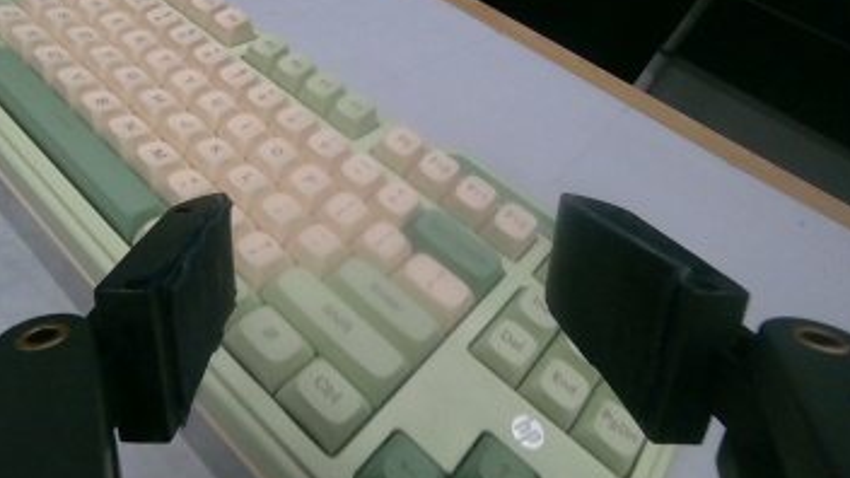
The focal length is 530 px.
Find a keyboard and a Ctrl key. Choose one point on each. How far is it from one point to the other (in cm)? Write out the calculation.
Keyboard: pixel (402, 389), depth ≈ 15.7 cm
Ctrl key: pixel (322, 401), depth ≈ 14.3 cm
Difference in the image plane ≈ 2.3 cm
Depth difference = 15.7 − 14.3 = 1.4 cm
Straight-line distance = √(difference in the image plane² + depth difference²) = √(2.3² + 1.4²) = 2.7 cm
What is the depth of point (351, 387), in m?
0.148
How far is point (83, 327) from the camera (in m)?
0.069
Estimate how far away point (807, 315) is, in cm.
27.0
